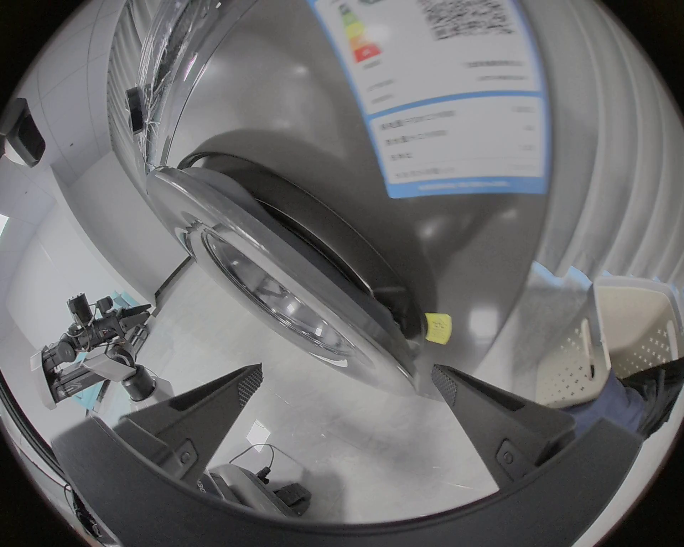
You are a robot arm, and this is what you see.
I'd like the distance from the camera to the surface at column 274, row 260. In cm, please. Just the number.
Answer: 8.0
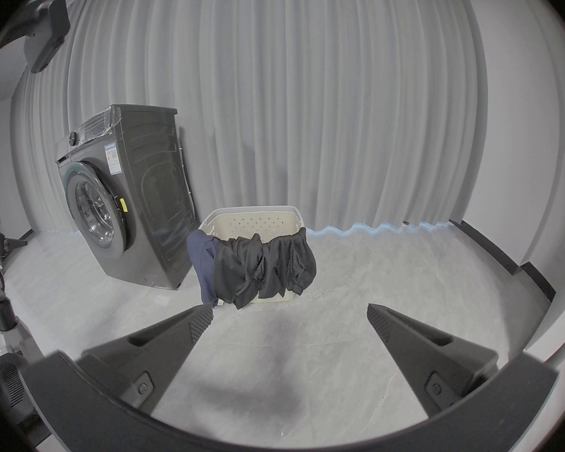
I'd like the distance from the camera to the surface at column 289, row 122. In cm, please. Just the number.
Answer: 81.3
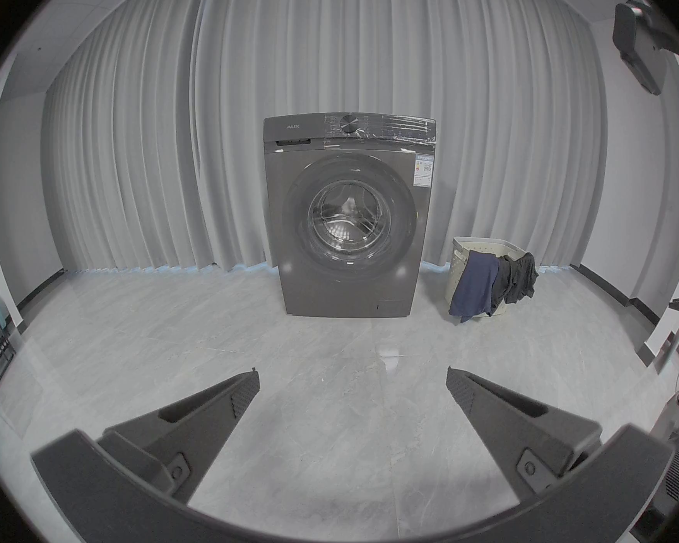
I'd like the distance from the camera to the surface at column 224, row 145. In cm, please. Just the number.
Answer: 102.9
